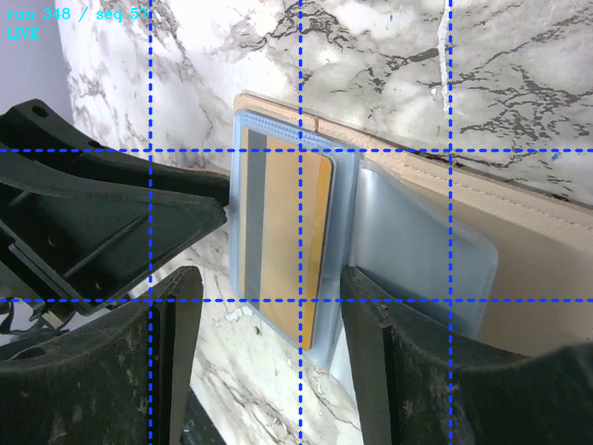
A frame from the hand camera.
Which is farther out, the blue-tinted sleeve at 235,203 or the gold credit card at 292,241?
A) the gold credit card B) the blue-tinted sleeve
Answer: B)
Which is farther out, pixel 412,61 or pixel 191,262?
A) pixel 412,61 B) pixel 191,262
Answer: B)
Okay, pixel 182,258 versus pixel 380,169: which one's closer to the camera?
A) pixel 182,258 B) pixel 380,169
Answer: B)
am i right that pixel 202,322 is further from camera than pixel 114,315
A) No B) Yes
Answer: B)
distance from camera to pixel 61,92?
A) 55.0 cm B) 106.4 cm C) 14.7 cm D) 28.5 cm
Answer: A)
